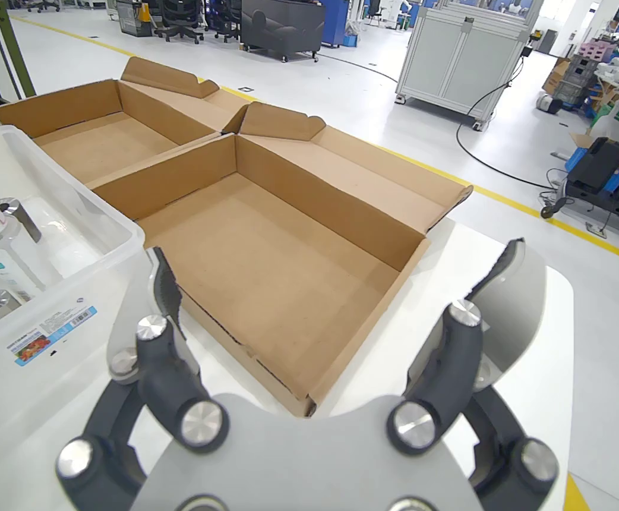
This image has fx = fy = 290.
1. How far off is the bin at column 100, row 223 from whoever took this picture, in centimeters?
~28.8 cm.
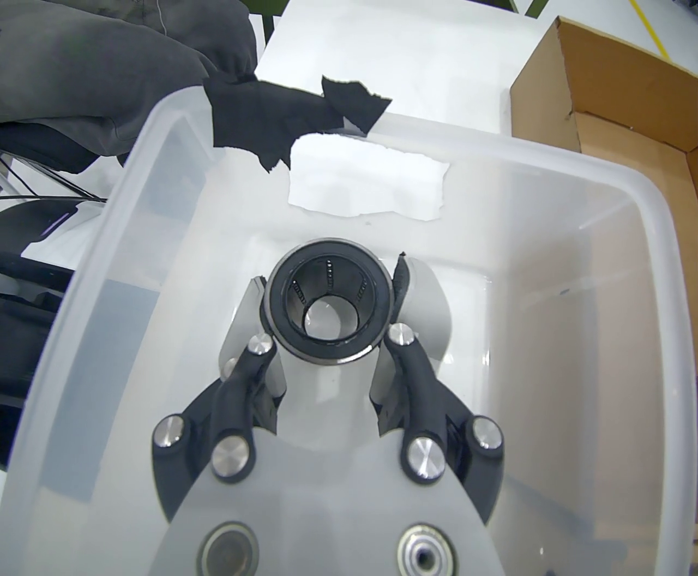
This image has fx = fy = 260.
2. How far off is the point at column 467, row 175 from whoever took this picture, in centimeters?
~10.4 cm.
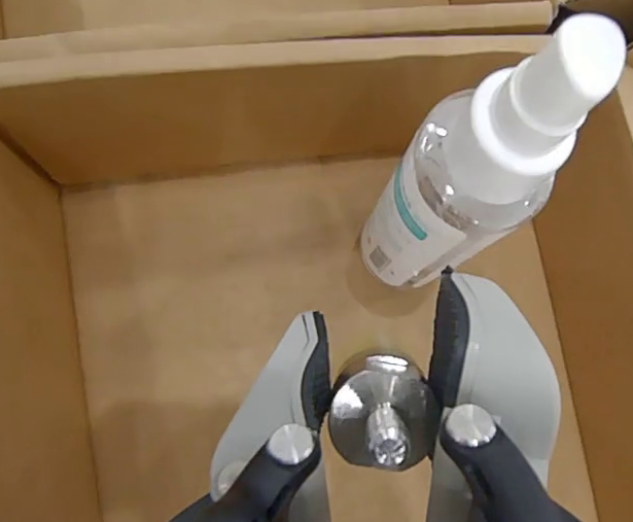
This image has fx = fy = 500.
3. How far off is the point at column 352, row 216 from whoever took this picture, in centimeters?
~22.7 cm.
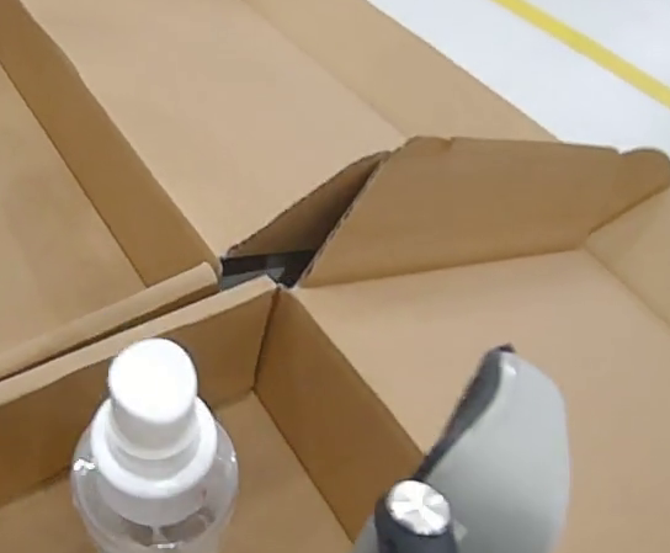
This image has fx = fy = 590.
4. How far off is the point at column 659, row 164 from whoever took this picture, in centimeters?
~35.1 cm.
